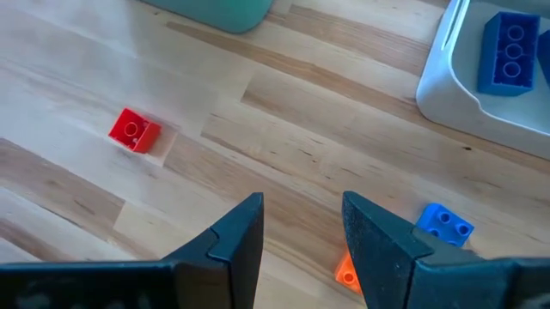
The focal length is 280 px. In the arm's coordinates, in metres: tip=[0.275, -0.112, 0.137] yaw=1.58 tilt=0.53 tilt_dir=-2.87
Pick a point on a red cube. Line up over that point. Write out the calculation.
Red cube: at (133, 130)
Going straight down, the gripper lands at: (316, 200)
Gap right in the image ≈ -0.174 m
Gap up in the image ≈ 0.066 m
Image right, in the arm's axes = (cos(yaw), sin(yaw)) = (cos(1.58), sin(1.58)) = (-0.009, 1.000)
Image up, in the arm's axes = (-sin(yaw), cos(yaw)) = (-1.000, -0.009)
Move = gap right × image right + gap up × image up = -0.174 × (-0.009, 1.000) + 0.066 × (-1.000, -0.009) = (-0.064, -0.175) m
New position = tip + move = (0.275, -0.112) + (-0.064, -0.175) = (0.211, -0.287) m
Length of the move = √((-0.064)² + (-0.175)²) = 0.186 m
Already lined up (within 0.02 m)? 0.186 ≥ 0.02, so no
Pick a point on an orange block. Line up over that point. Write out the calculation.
Orange block: at (345, 275)
Going straight down, the gripper lands at: (316, 200)
Gap right in the image ≈ 0.023 m
Gap up in the image ≈ -0.060 m
Image right, in the arm's axes = (cos(yaw), sin(yaw)) = (cos(1.58), sin(1.58)) = (-0.009, 1.000)
Image up, in the arm's axes = (-sin(yaw), cos(yaw)) = (-1.000, -0.009)
Move = gap right × image right + gap up × image up = 0.023 × (-0.009, 1.000) + (-0.060) × (-1.000, -0.009) = (0.060, 0.024) m
New position = tip + move = (0.275, -0.112) + (0.060, 0.024) = (0.335, -0.088) m
Length of the move = √(0.060² + 0.024²) = 0.065 m
Already lined up (within 0.02 m)? 0.065 ≥ 0.02, so no
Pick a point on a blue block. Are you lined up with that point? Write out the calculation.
Blue block: at (444, 223)
Going straight down, the gripper lands at: (316, 200)
Gap right in the image ≈ 0.102 m
Gap up in the image ≈ -0.018 m
Image right, in the arm's axes = (cos(yaw), sin(yaw)) = (cos(1.58), sin(1.58)) = (-0.009, 1.000)
Image up, in the arm's axes = (-sin(yaw), cos(yaw)) = (-1.000, -0.009)
Move = gap right × image right + gap up × image up = 0.102 × (-0.009, 1.000) + (-0.018) × (-1.000, -0.009) = (0.017, 0.102) m
New position = tip + move = (0.275, -0.112) + (0.017, 0.102) = (0.292, -0.010) m
Length of the move = √(0.017² + 0.102²) = 0.103 m
Lined up (within 0.02 m)? 0.103 ≥ 0.02, so no
